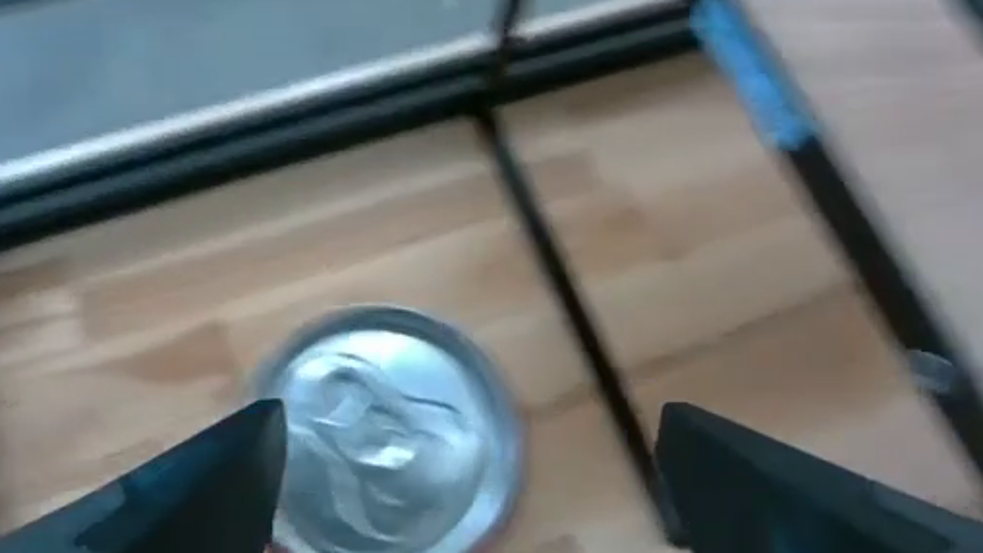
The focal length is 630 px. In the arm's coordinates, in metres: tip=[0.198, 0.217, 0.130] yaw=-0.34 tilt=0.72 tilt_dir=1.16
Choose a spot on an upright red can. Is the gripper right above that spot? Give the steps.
Upright red can: pixel (383, 447)
Going straight down, the gripper lands at: (465, 441)
Error right in the image ≈ -0.015 m
Error up in the image ≈ -0.001 m
Image right, in the arm's axes = (cos(yaw), sin(yaw)) = (cos(-0.34), sin(-0.34)) = (0.943, -0.333)
Image up, in the arm's axes = (-sin(yaw), cos(yaw)) = (0.333, 0.943)
Move = error right × image right + error up × image up = -0.015 × (0.943, -0.333) + (-0.001) × (0.333, 0.943) = (-0.014, 0.004) m
Goal = tip + move = (0.198, 0.217) + (-0.014, 0.004) = (0.184, 0.221) m
Length of the move = √((-0.014)² + 0.004²) = 0.015 m
Lined up (within 0.02 m)? 0.015 < 0.02, so yes
